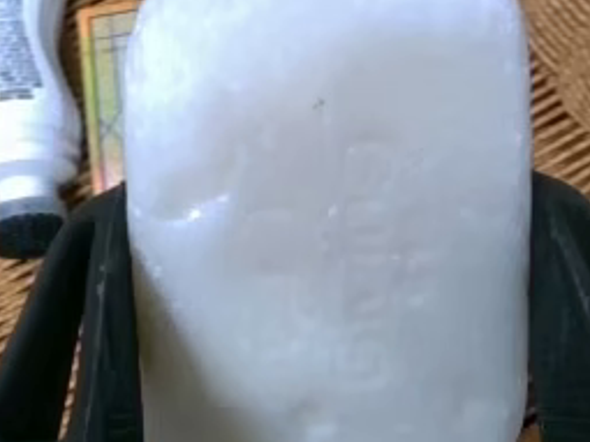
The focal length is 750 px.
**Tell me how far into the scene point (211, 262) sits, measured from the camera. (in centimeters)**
10.5 cm.

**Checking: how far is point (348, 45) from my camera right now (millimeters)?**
103 mm.

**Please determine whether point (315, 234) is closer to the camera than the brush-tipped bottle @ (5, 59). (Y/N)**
Y.

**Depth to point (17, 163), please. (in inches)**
10.0 in.

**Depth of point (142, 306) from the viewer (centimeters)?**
10.8 cm.

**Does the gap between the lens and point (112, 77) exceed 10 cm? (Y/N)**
Y.

